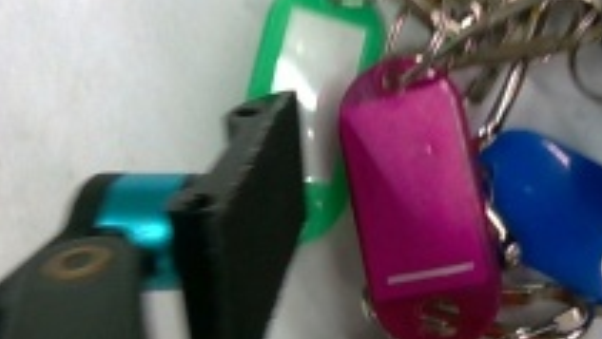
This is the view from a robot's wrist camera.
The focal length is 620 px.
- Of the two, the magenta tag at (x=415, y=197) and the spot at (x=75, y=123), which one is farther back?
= spot at (x=75, y=123)
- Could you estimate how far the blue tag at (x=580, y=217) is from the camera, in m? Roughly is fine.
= 0.10
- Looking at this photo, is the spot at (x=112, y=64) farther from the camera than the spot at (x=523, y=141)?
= Yep.
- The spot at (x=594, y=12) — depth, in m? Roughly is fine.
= 0.09
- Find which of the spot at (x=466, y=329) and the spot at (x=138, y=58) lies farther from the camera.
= spot at (x=138, y=58)
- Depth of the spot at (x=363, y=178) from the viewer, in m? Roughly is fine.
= 0.10
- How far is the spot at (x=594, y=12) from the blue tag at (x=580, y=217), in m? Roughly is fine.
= 0.03
